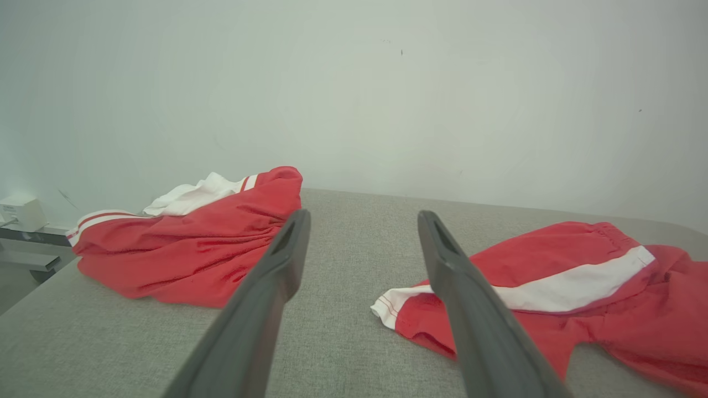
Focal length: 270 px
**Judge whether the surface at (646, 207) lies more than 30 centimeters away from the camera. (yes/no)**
Yes

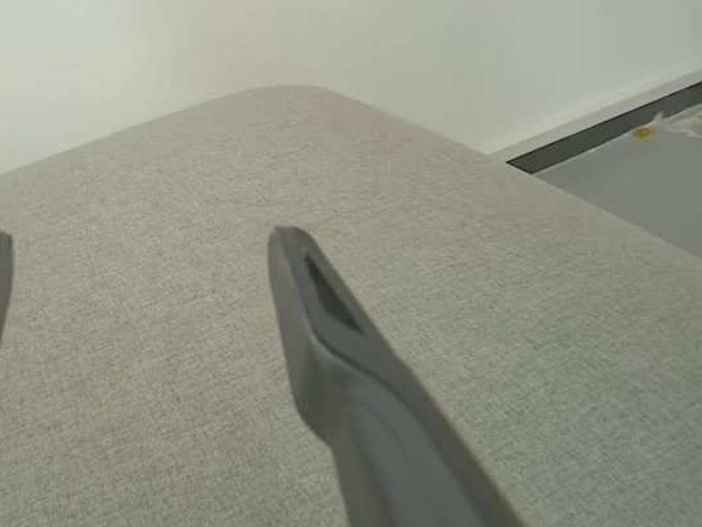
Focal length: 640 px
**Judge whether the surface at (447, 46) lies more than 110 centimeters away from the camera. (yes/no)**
No

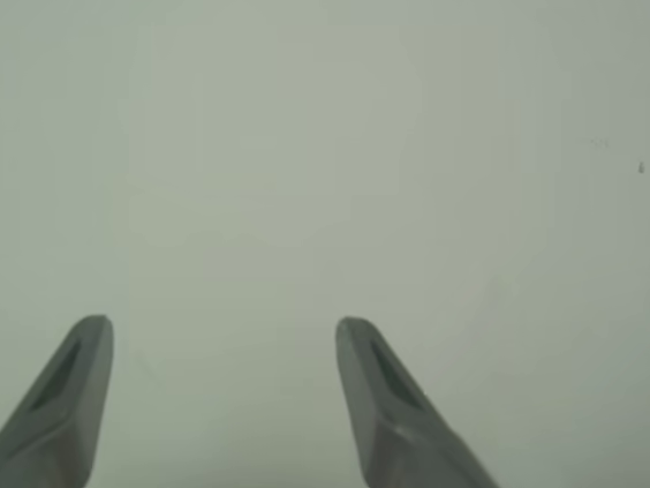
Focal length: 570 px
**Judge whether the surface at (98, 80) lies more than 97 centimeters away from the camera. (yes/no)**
No

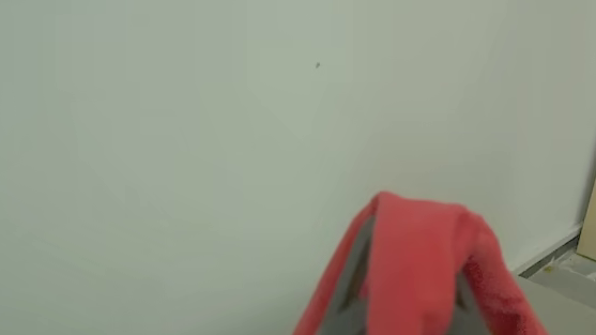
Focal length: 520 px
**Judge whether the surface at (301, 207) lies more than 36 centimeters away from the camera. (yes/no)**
Yes

